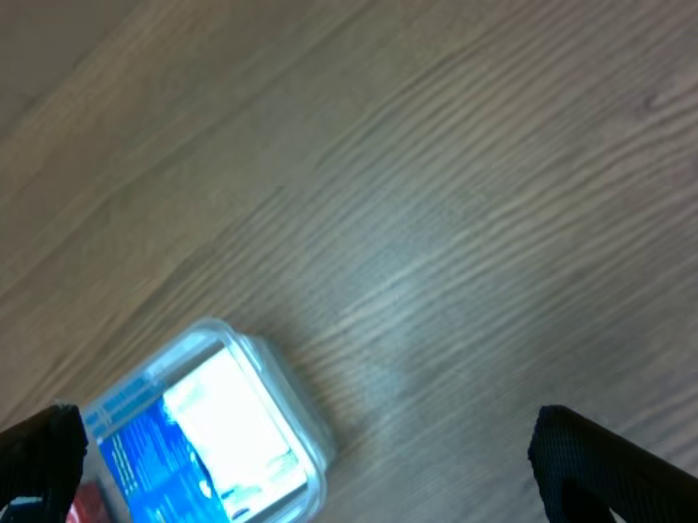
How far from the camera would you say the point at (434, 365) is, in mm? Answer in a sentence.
It's roughly 354 mm from the lens.
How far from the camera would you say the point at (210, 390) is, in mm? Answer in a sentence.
It's roughly 338 mm from the lens.
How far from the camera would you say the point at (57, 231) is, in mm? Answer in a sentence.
It's roughly 440 mm from the lens.
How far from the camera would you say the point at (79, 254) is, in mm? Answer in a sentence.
It's roughly 430 mm from the lens.
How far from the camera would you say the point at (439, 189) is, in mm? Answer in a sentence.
It's roughly 369 mm from the lens.
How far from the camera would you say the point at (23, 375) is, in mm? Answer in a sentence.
It's roughly 427 mm from the lens.
